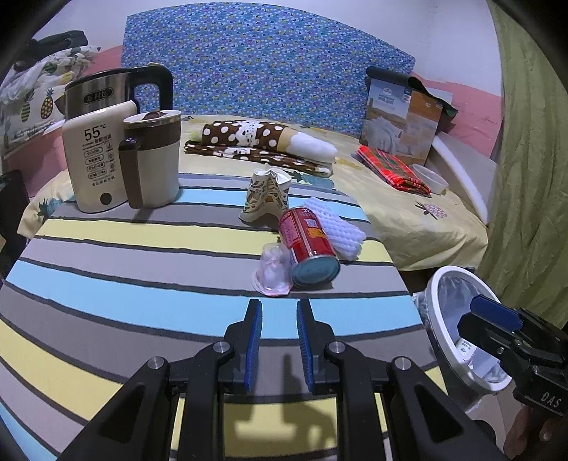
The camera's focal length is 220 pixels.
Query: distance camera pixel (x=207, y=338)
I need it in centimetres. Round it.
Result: 17 cm.
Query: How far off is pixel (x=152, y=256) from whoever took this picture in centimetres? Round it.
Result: 22 cm.
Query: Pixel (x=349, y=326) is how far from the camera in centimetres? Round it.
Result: 20 cm.
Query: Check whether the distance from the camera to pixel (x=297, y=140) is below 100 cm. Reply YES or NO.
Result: YES.
